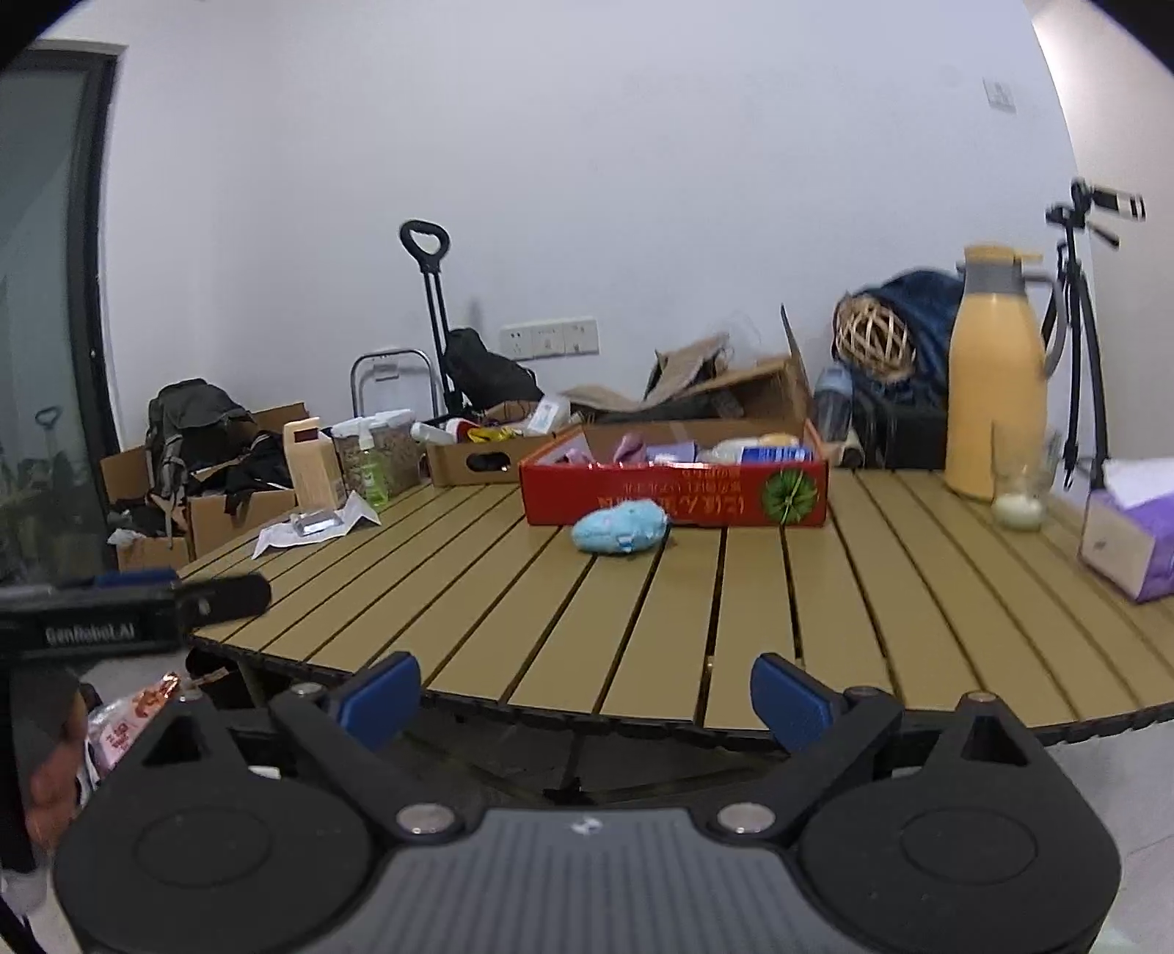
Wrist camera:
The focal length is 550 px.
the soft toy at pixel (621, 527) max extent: 0.09 metres
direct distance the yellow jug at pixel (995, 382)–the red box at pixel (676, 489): 0.40 metres
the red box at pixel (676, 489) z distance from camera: 0.54 metres
